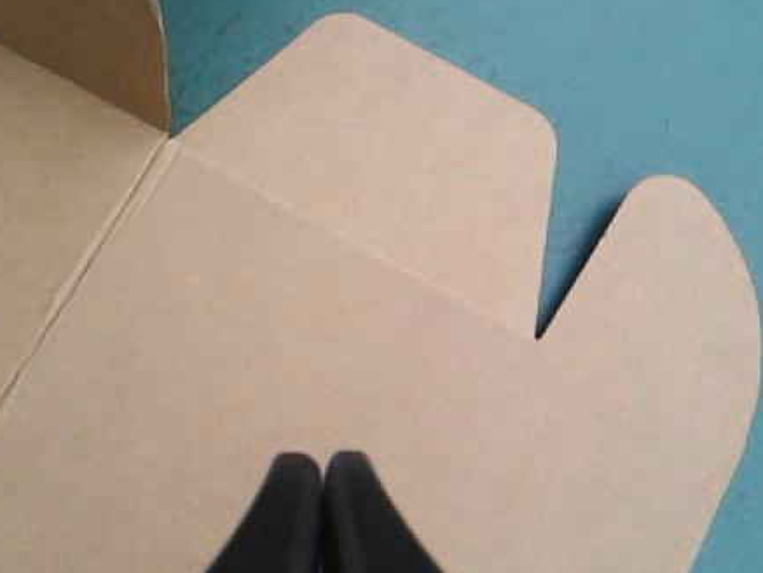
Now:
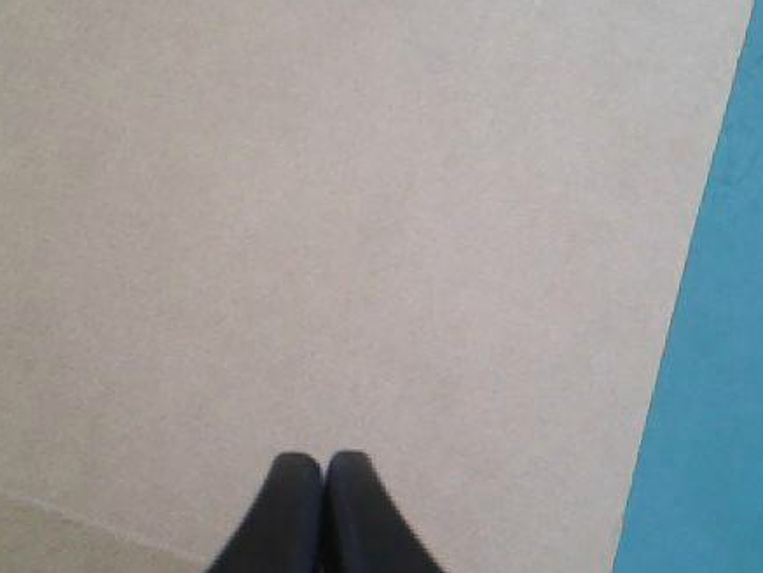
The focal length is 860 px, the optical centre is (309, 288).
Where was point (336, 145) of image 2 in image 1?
hidden
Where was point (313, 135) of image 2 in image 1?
hidden
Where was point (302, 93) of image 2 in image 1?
hidden
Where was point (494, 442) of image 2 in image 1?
out of view
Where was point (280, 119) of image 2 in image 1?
hidden
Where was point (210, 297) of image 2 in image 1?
out of view
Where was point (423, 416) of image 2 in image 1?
out of view
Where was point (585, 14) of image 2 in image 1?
[582, 439]
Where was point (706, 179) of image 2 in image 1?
out of view
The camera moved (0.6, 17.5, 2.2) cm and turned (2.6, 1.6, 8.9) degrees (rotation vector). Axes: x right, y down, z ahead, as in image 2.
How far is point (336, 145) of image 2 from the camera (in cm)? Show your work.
Match in image 1: hidden, so can't triangulate
Depth ≈ 32.8 cm
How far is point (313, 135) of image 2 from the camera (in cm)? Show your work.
Match in image 1: hidden, so can't triangulate
Depth ≈ 32.8 cm
